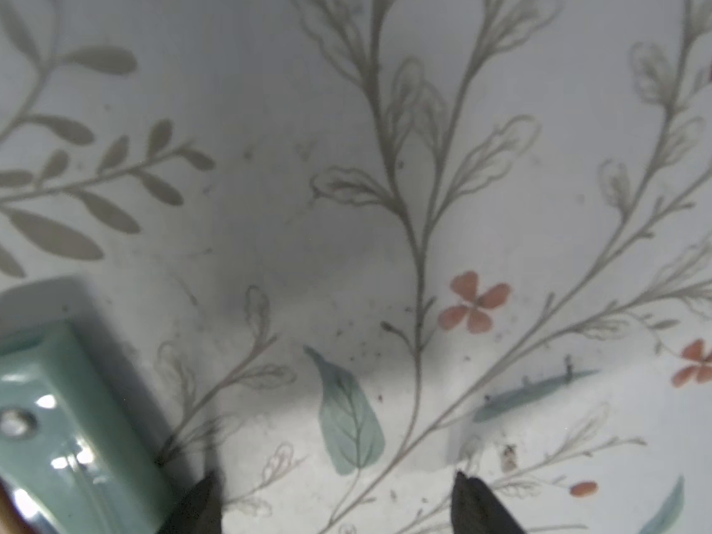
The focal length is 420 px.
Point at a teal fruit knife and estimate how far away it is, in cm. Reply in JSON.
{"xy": [31, 412], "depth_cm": 7.2}
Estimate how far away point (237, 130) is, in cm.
6.5
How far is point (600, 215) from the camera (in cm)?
8.0
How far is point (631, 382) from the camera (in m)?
0.100
